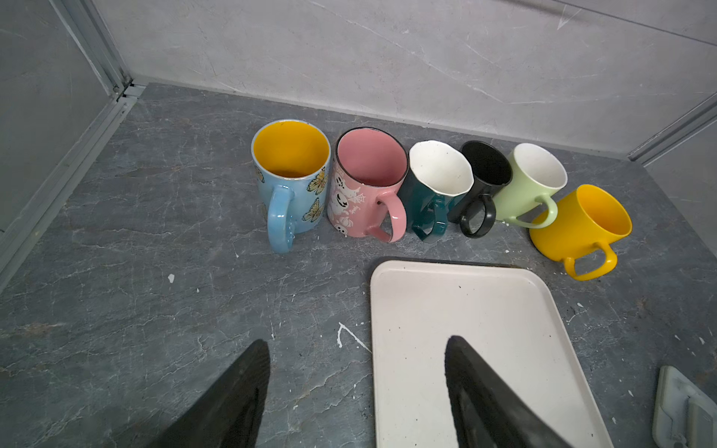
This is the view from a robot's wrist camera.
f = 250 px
Question: Of the yellow mug at (582, 228) and the blue butterfly mug at (291, 193), how many sit further right in the photo than the blue butterfly mug at (291, 193): one or none?
Answer: one

Question: Would pulling the yellow mug at (582, 228) to the left bring it closer to the centre of the photo?
Answer: yes

